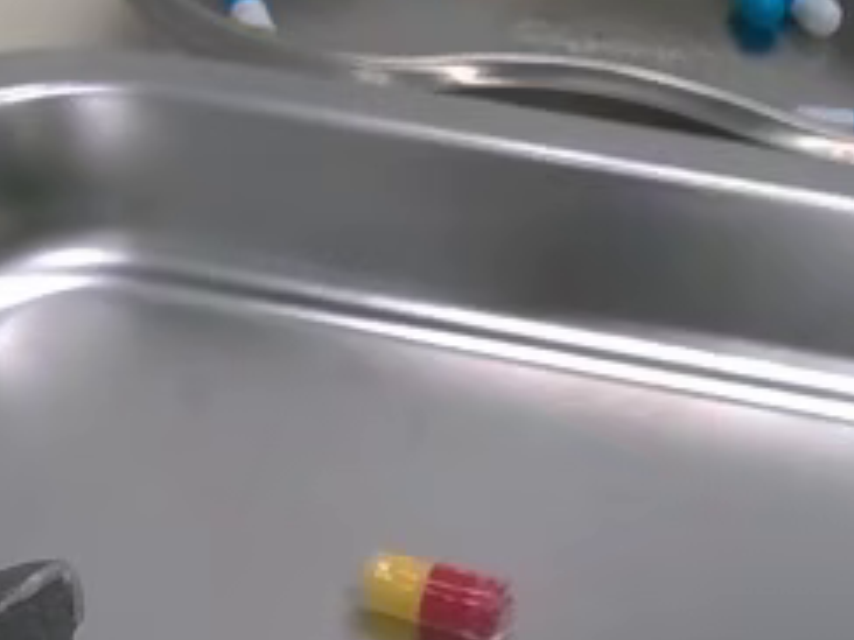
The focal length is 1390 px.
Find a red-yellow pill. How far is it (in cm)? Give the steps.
Position in the image: (453, 603)
Opposite edges: (363, 580), (509, 616)
Apparent size = √((509 − 363)² + (616 − 580)²) = 150 px
Real size ≈ 1.8 cm
Distance = focal length × real size / apparent size = 1390 × 1.8 / 150 = 16.7 cm
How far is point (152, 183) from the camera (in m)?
0.200
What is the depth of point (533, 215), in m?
0.197
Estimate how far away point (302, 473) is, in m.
0.182
